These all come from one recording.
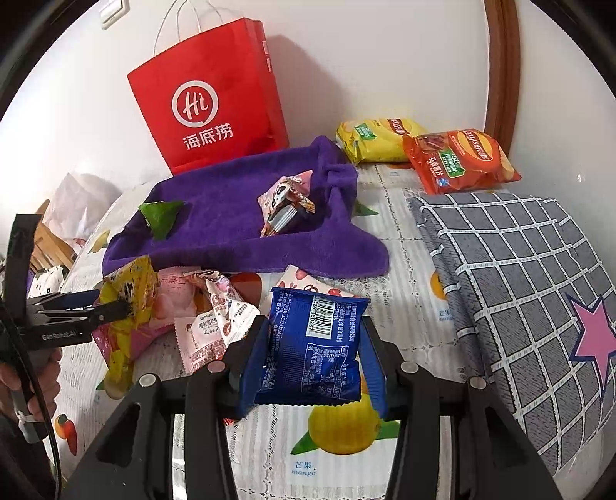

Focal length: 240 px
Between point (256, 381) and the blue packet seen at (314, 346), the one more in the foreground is point (256, 381).
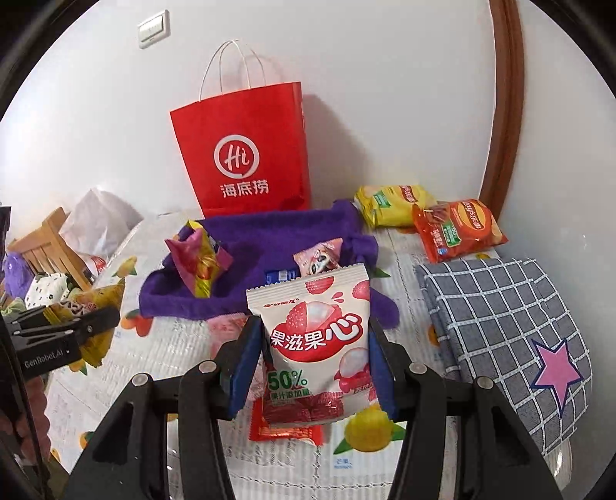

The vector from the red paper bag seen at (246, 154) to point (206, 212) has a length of 16.6 cm.
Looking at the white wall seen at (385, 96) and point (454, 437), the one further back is the white wall seen at (385, 96).
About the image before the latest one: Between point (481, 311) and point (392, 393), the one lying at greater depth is point (481, 311).
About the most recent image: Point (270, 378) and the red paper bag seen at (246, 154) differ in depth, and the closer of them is point (270, 378).
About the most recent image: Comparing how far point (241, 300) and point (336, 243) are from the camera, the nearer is point (241, 300).
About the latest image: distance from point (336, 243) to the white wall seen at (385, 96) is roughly 33.4 cm
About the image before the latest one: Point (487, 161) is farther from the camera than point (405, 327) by 7.7 cm.
